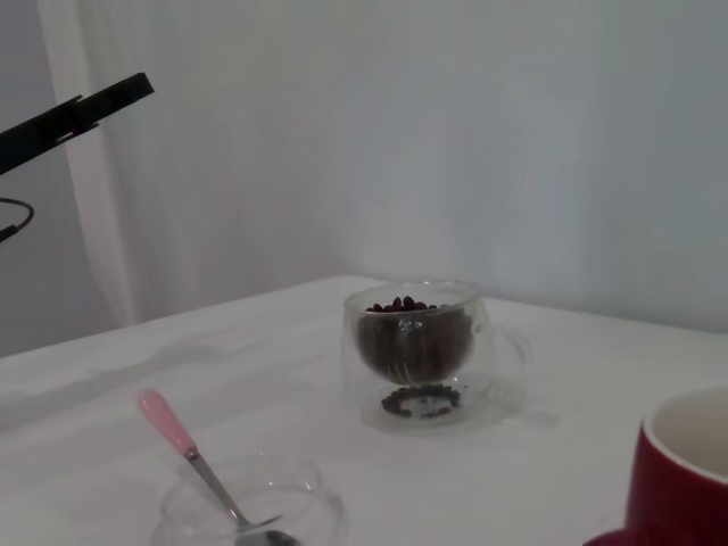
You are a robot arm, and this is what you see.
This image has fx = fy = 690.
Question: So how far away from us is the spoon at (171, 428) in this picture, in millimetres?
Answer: 494

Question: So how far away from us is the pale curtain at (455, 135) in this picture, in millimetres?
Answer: 726

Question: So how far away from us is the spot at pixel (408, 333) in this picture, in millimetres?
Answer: 460

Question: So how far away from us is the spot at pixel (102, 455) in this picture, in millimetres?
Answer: 469

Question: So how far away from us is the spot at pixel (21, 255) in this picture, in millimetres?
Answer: 1230

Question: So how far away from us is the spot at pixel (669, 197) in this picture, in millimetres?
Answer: 574

